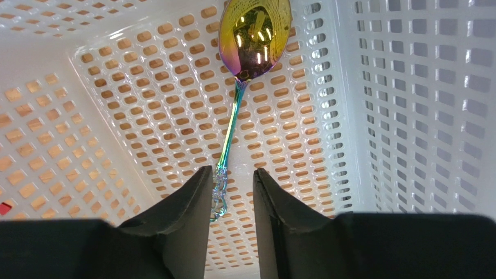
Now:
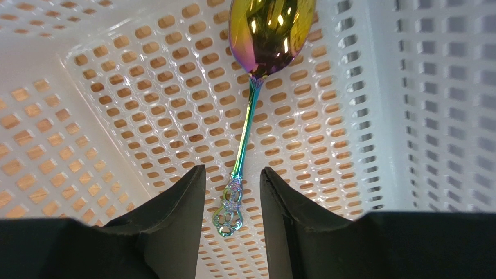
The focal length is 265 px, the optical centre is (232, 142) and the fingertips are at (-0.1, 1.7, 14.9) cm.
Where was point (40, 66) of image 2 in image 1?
[50, 62]
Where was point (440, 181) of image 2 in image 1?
[392, 174]
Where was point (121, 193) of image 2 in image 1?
[118, 179]
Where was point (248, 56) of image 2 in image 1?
[235, 62]
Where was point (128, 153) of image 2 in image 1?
[125, 143]
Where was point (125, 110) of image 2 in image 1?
[124, 104]
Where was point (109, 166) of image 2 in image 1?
[108, 154]
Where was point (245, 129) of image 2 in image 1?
[230, 126]
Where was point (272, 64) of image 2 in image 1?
[254, 70]
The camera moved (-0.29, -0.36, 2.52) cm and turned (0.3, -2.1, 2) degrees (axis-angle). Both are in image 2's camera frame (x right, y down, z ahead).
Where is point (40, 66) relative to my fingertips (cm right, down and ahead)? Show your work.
Match in image 1: (50, 62)
Lens distortion: small
Without the rotation = (50, 62) rotated by (-0.3, 2.1, -2) degrees = (62, 71)
Shift in x = 62 - 40 = 22 px
Pixels from centre = 62 - 232 = -170 px
Depth = (focal length · move right - pixels from centre · move ahead) / shift = (265 · (-0.29) - (-170) · 2.52) / 22 = (-76.85 - (-428.4)) / 22 = 351.55 / 22 = 16.0 cm
Right of the camera ≈ -11.8 cm
Down from the camera ≈ -4.6 cm
From the fingertips = (right, down, depth) - fingertips = (-11.8, -4.6, 16.0) - (-0.1, 1.7, 14.9) = (-11.7, -6.3, 1.1) cm
Between the fingers? no
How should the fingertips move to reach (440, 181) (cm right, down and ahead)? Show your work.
Match in image 1: (392, 174)
Lens distortion: small
Without the rotation = (392, 174) rotated by (-0.3, 2.1, -2) degrees = (407, 170)
Shift in x = 407 - 440 = -33 px
Pixels from centre = 407 - 232 = 175 px
Depth = (focal length · move right - pixels from centre · move ahead) / shift = (265 · (-0.29) - 175 · 2.52) / (-33) = (-76.85 - 441) / (-33) = -517.85 / (-33) = 15.7 cm
Right of the camera ≈ 12.5 cm
Down from the camera ≈ 2.3 cm
From the fingertips = (right, down, depth) - fingertips = (12.5, 2.3, 15.7) - (-0.1, 1.7, 14.9) = (12.6, 0.6, 0.8) cm
Between the fingers? no
